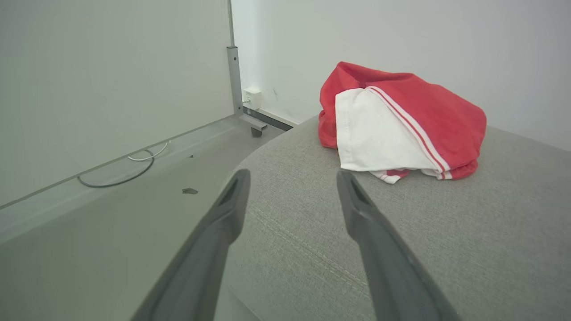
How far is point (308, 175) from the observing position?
0.935 ft

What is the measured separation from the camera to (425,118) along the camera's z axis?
0.881 feet

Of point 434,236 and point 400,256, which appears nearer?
point 400,256

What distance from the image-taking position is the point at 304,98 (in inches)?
36.36

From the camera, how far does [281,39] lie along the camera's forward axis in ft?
2.836

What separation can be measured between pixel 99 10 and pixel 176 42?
224 millimetres

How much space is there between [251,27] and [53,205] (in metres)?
0.994

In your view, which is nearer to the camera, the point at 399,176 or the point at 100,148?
the point at 399,176

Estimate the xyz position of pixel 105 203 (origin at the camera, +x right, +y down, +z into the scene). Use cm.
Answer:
(-58.3, 10.9, 66.7)

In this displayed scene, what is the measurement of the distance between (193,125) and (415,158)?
0.864 metres

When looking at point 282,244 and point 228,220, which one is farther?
point 282,244

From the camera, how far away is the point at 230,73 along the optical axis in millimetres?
935

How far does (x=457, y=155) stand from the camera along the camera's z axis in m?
0.252

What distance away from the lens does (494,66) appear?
0.522 m

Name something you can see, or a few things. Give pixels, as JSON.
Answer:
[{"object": "loose grey-and-white cable", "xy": [121, 182]}]

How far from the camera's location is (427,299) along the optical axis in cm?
5.3

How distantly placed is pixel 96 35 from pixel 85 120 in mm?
247

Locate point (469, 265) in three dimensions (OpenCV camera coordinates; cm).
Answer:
(17.0, 8.9, 18.9)
